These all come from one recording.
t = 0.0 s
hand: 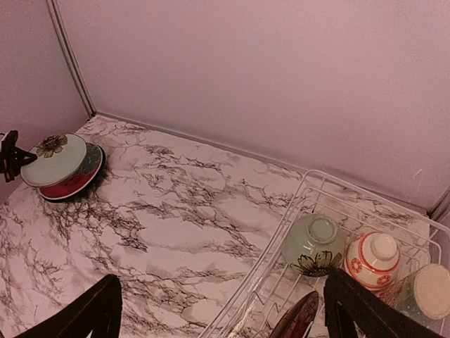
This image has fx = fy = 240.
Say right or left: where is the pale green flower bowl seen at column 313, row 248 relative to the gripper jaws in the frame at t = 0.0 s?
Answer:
Right.
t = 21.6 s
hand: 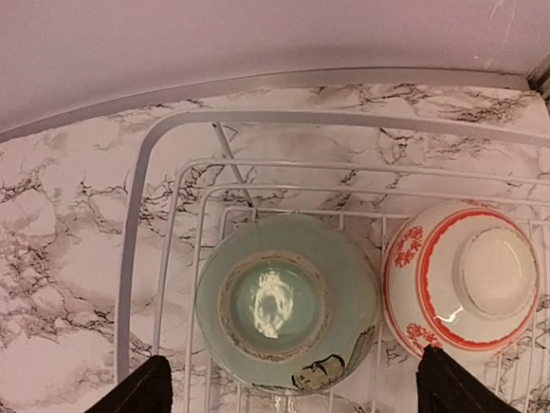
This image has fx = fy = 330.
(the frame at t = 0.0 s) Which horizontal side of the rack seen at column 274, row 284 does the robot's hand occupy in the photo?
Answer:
Left.
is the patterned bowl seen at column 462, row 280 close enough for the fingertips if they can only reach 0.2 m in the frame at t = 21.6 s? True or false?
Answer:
True.
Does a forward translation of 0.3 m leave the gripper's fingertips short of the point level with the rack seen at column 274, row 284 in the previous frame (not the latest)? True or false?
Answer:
False.
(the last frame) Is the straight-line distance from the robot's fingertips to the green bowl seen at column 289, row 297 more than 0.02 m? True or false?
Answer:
True.
